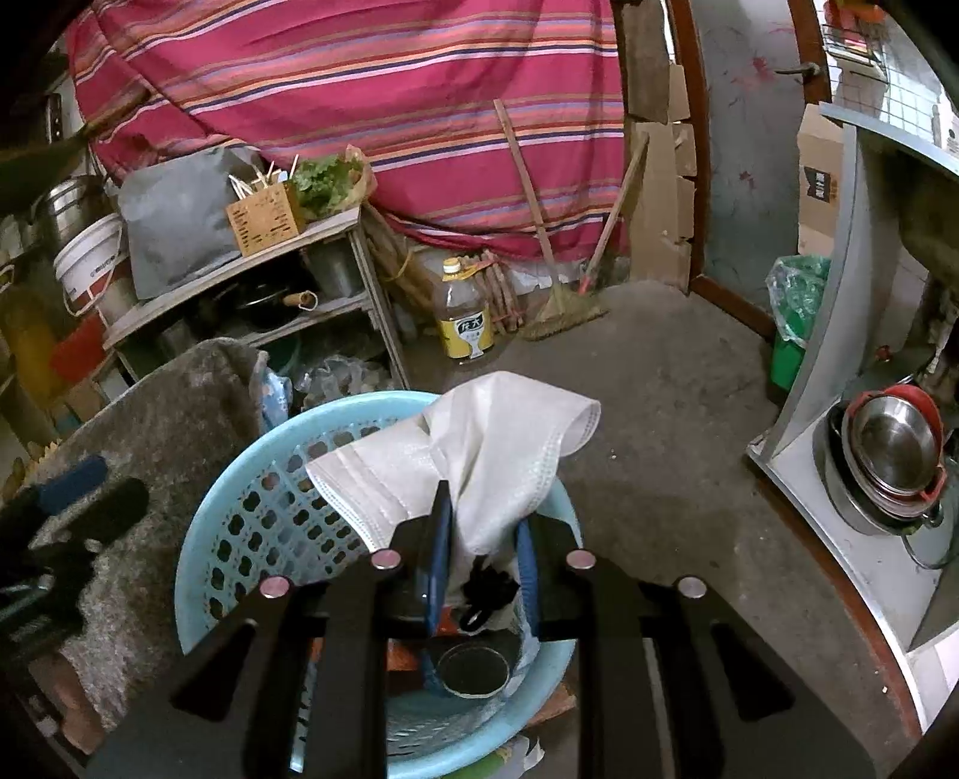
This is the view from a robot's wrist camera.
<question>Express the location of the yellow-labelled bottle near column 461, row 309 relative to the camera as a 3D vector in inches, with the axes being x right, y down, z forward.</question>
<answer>[-2.3, -9.5, 41.1]</answer>
